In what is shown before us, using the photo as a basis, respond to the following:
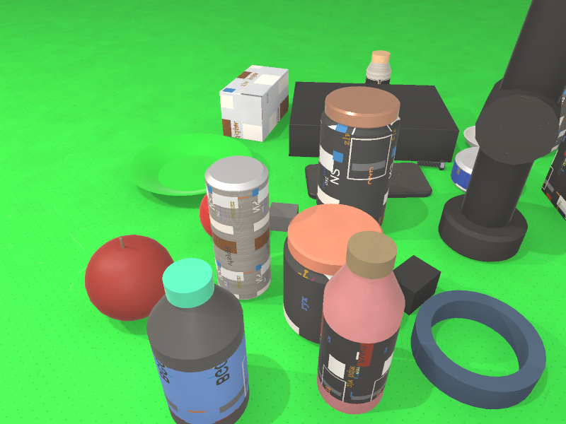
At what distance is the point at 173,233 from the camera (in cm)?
50.5

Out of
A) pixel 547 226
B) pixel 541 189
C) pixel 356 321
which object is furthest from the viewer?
pixel 541 189

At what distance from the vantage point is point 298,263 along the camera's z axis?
13.57 inches

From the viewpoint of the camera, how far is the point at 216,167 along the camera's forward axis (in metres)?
0.364

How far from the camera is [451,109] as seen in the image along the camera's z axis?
2.585 feet

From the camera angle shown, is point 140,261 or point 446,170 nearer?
point 140,261

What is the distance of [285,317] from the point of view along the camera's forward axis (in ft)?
1.309

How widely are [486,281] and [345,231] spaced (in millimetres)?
190

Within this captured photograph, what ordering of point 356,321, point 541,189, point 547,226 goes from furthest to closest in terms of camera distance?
1. point 541,189
2. point 547,226
3. point 356,321

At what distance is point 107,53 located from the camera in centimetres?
104.8

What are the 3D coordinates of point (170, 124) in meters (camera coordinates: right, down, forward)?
(-0.189, -0.147, 0.736)

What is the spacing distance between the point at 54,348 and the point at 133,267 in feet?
0.341

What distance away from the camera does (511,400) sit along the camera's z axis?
330 mm

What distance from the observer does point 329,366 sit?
0.313 meters

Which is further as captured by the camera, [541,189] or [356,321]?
[541,189]

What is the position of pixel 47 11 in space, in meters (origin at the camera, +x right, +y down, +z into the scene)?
(-0.753, -0.640, 1.395)

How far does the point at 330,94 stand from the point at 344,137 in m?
0.055

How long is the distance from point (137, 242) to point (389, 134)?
0.256 meters

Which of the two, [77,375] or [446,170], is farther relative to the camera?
[446,170]

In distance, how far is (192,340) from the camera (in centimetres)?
26.5

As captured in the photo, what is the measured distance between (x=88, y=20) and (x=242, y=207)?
4.036 feet

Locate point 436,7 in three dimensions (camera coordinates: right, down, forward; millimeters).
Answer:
(508, -679, 1449)

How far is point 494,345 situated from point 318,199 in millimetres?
229
